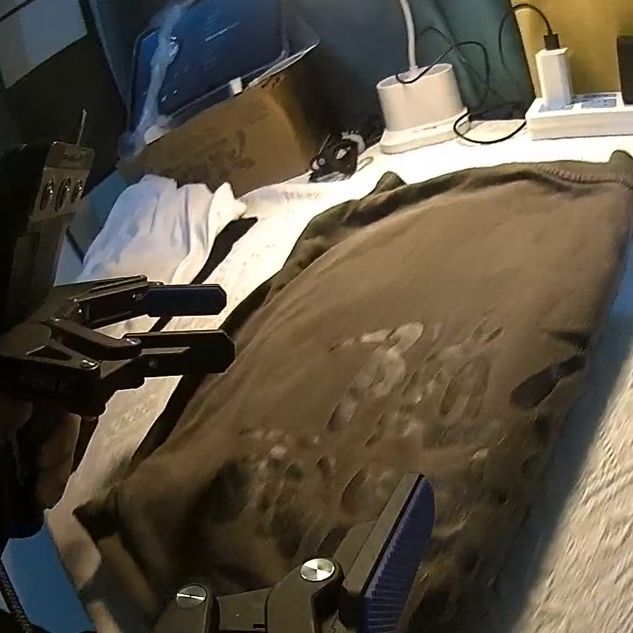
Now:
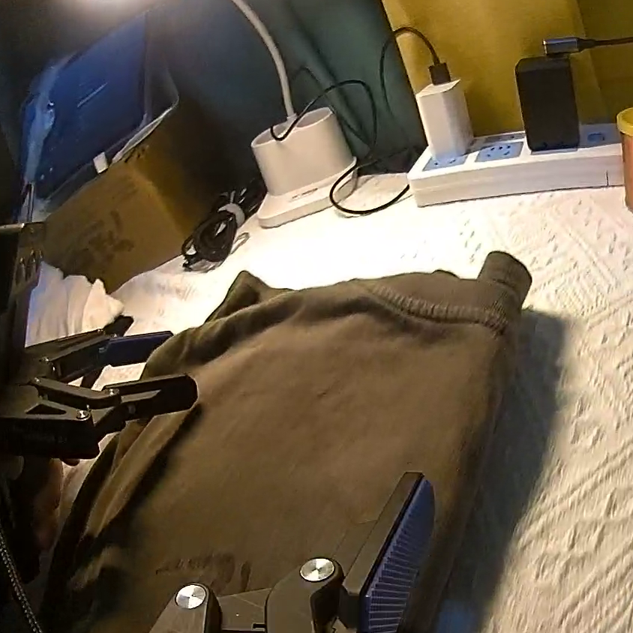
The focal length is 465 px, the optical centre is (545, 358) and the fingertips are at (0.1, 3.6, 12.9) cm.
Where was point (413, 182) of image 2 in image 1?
[530, 121]
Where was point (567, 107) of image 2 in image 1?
out of view
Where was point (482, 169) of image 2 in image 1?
[587, 113]
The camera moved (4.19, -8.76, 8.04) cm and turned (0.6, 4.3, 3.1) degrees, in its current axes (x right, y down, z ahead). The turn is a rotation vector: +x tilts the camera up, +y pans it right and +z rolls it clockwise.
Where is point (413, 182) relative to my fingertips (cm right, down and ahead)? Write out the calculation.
Match in image 1: (530, 121)
Lens distortion: too large to triangulate
Depth ≈ 31.6 cm
Right of the camera ≈ -9.7 cm
Down from the camera ≈ -13.0 cm
From the fingertips = (right, down, depth) − fingertips = (-9.7, -13.0, 31.6) − (0.1, 3.6, 12.9) = (-9.8, -16.6, 18.7) cm
Is that point where the fingertips would close? no
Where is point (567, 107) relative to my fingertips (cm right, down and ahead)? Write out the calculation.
Match in image 1: out of view, so can't triangulate
Depth ≈ 28.1 cm
Right of the camera ≈ 1.5 cm
Down from the camera ≈ -17.0 cm
From the fingertips = (right, down, depth) − fingertips = (1.5, -17.0, 28.1) − (0.1, 3.6, 12.9) = (1.4, -20.6, 15.2) cm
Is that point where the fingertips would close? no
